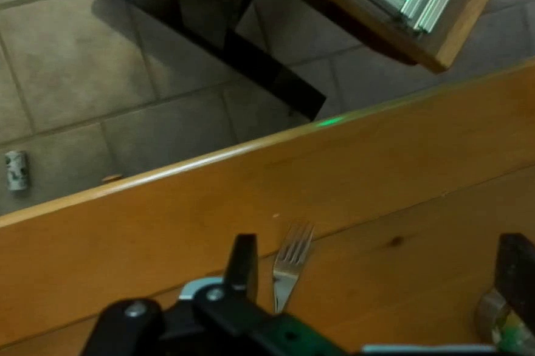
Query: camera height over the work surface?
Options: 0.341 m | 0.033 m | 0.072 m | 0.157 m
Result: 0.341 m
